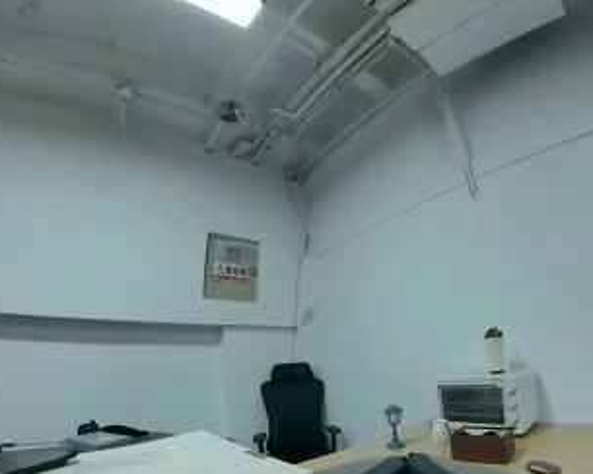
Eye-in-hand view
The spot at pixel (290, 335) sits 2.7 m from the camera.
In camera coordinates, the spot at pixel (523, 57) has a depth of 1.5 m.
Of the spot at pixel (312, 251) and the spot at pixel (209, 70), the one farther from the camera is the spot at pixel (312, 251).
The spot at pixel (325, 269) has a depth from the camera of 2.7 m.
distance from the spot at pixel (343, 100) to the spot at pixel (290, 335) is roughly 2.2 m
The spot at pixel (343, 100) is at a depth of 2.6 m.
